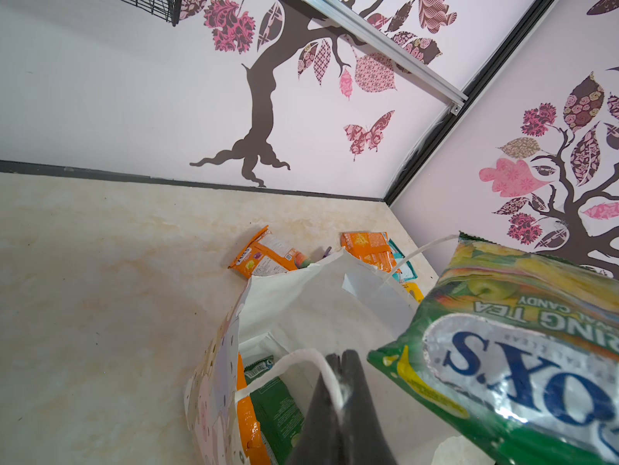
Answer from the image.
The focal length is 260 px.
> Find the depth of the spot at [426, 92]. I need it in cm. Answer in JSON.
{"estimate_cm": 74.2}
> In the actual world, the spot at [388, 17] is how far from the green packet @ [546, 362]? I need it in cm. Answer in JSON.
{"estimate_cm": 66.8}
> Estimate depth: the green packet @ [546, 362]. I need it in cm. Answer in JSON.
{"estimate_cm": 9.3}
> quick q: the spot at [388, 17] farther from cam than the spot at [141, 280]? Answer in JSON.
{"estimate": true}
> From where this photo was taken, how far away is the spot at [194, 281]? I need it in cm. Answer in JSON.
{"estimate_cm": 47.5}
